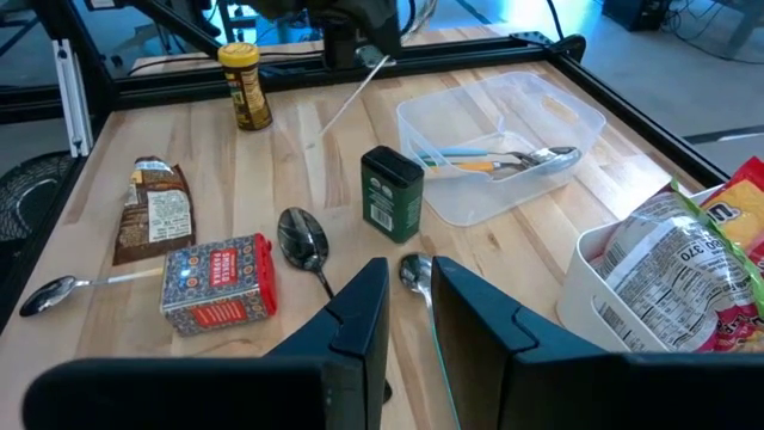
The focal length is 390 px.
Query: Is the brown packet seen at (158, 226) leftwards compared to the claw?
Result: Yes.
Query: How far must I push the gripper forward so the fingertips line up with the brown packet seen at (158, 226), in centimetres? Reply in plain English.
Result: About 27.1 cm along the axis.
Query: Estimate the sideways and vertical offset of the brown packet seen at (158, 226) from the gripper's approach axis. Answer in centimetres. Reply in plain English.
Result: Go 24.0 cm to the left and 9.8 cm down.
